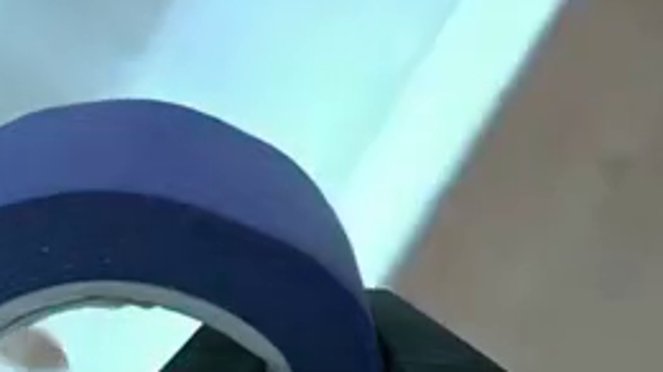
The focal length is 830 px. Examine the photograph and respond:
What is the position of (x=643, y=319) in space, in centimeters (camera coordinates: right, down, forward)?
(7.8, 3.4, 21.7)

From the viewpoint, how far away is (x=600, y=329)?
0.218 metres

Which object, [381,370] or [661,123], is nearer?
[381,370]

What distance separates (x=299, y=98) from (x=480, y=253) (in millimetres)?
61

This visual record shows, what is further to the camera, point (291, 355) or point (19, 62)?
point (19, 62)

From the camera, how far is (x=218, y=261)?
0.077m

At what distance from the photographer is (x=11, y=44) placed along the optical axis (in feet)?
0.684

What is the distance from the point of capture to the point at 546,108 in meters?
0.211

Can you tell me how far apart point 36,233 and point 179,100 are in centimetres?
14.0

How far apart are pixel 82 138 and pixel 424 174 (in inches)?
2.64

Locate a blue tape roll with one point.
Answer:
[105,322]

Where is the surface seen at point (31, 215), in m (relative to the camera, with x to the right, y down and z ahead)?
(-0.028, 0.003, 0.073)

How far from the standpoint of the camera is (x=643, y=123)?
211 millimetres

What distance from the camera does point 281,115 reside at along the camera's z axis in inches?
8.31

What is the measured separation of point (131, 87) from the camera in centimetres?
21.0

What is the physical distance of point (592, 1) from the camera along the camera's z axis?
207mm

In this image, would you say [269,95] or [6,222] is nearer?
[6,222]

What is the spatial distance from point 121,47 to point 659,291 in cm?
14.9
